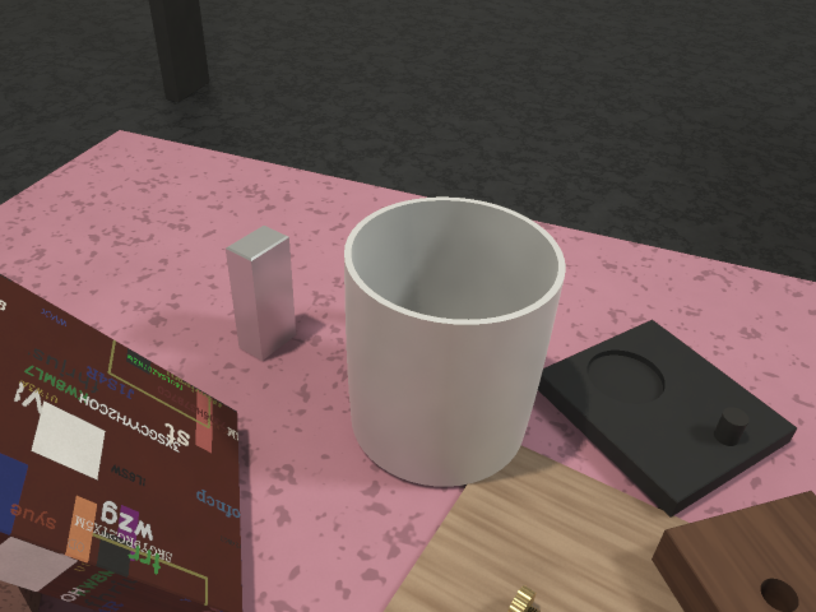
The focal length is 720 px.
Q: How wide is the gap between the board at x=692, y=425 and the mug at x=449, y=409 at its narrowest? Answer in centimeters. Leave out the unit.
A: 1.1
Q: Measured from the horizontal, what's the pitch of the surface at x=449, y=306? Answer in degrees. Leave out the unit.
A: 88
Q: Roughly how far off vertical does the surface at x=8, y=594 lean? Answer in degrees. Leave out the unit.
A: 0
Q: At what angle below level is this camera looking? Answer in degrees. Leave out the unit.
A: 39
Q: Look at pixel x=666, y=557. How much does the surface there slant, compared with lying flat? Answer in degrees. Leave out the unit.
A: 90
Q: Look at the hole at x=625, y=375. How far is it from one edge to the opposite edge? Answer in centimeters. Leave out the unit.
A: 3.7
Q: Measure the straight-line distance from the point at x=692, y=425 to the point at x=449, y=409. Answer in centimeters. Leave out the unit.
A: 12.4
